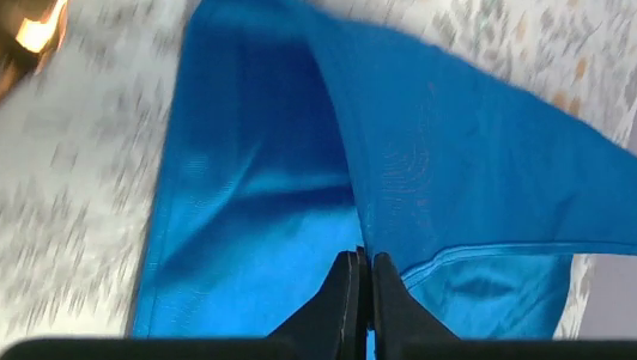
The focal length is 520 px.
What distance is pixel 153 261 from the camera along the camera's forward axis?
0.19 m

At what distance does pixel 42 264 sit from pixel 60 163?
33mm

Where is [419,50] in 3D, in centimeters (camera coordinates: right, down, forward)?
(5.4, -6.8, 26.8)

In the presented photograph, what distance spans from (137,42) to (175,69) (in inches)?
0.62

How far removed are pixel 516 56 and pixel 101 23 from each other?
0.913 ft

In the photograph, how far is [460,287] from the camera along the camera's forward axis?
1.204 feet

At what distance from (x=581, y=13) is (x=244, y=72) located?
1.098 ft

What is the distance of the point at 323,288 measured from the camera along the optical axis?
0.11 m

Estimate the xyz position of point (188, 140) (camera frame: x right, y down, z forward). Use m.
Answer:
(-0.046, -0.014, 0.193)

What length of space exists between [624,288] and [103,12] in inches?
27.70

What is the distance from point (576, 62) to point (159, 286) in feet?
1.28

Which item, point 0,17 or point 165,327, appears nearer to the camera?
point 0,17

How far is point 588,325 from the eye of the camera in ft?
2.21

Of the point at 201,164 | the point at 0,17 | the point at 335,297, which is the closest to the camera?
the point at 335,297

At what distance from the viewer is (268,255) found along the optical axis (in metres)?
0.23

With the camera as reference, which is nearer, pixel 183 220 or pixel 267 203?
pixel 183 220

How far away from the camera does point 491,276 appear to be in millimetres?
393

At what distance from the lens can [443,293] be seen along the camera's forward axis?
352 mm

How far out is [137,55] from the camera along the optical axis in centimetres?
17.5

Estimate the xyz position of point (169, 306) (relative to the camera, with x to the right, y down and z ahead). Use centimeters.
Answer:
(-5.6, 4.9, 20.3)

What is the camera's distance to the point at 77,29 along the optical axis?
0.16 meters

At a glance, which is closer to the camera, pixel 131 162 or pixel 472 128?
pixel 131 162

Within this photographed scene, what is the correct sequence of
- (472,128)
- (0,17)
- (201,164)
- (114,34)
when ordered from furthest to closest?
(472,128)
(201,164)
(114,34)
(0,17)
